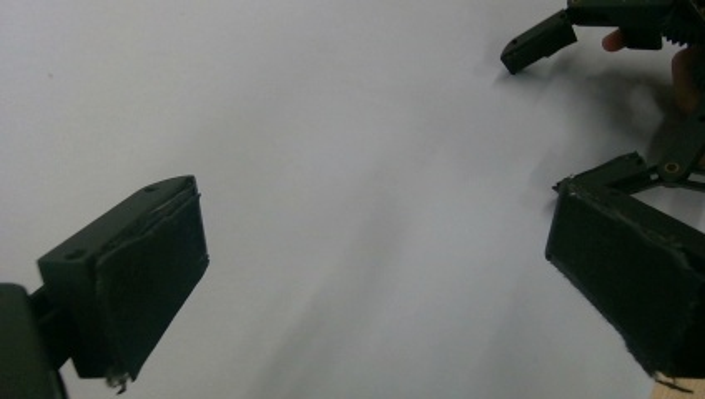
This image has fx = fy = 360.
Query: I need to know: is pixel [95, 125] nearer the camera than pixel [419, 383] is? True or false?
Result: false
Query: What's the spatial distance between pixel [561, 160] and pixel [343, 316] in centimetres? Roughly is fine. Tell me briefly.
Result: Approximately 16 centimeters.
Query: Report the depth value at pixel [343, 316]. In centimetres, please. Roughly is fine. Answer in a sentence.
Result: The depth is 17 centimeters.
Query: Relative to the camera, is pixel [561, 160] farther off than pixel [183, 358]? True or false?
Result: true
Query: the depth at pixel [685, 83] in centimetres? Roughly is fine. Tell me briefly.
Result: About 20 centimeters from the camera.
